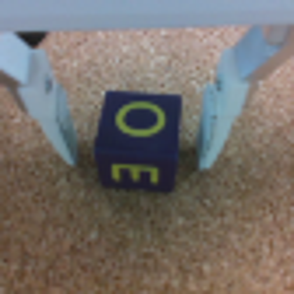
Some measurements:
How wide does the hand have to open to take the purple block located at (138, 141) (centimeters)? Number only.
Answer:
3.4
